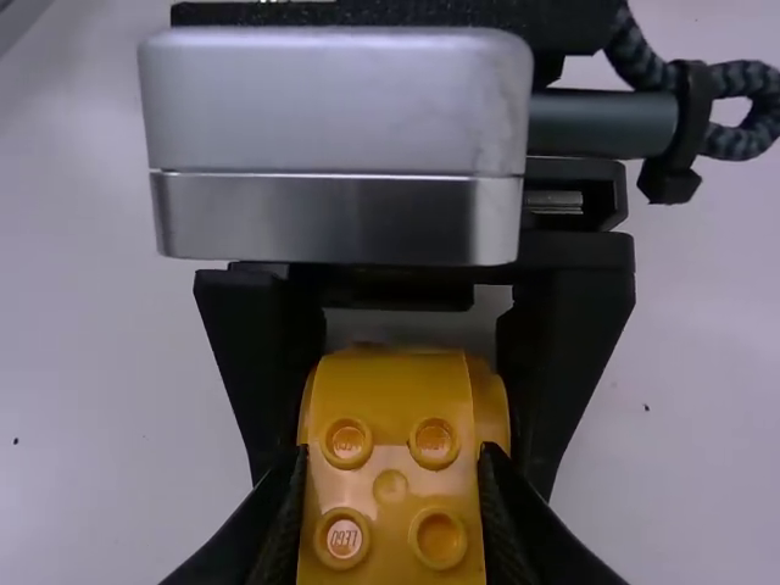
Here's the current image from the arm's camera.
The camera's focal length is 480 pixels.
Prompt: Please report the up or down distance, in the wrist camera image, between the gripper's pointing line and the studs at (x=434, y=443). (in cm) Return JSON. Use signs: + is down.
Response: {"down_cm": -0.8}

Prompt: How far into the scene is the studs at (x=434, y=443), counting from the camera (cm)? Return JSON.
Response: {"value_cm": 9.1}

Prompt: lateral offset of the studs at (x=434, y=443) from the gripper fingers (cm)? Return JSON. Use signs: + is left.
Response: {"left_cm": -0.7}

